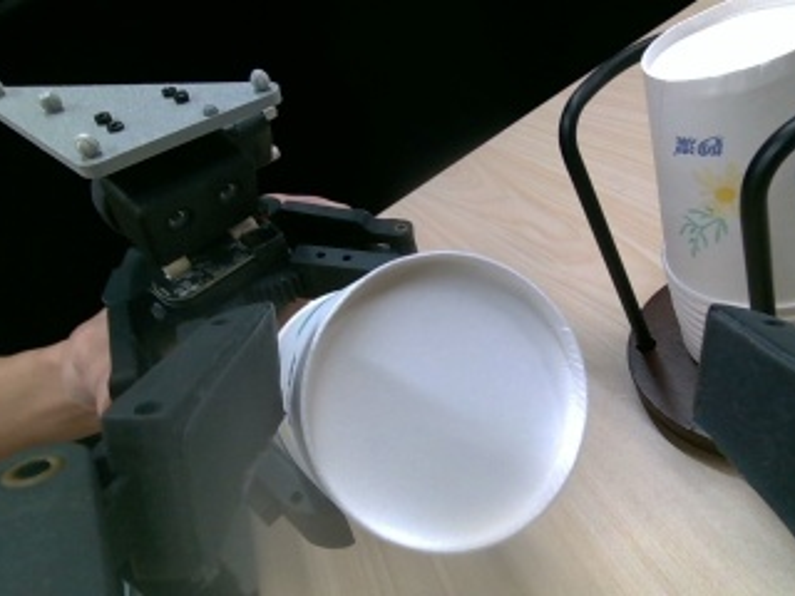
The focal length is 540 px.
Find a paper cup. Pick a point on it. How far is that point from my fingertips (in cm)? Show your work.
Where the fingertips would meet: pixel (481, 338), depth ≈ 11.2 cm
Paper cup: pixel (433, 373), depth ≈ 9.7 cm
Forward = object depth − fingertip depth = 9.7 − 11.2 = -1.5 cm
Right of the fingertips ≈ -1.0 cm
Down from the fingertips ≈ 0.5 cm
Total distance = √(forward² + right² + down²) = √((-1.5)² + (-1.0)² + 0.5²) = 1.9 cm
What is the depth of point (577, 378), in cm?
10.3
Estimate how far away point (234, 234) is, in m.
0.20
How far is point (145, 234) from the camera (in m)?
0.17
